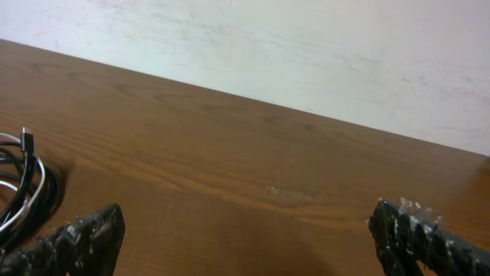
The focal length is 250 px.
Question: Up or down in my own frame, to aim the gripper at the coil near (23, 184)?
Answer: Down.

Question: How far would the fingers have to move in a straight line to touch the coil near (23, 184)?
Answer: 255 millimetres.

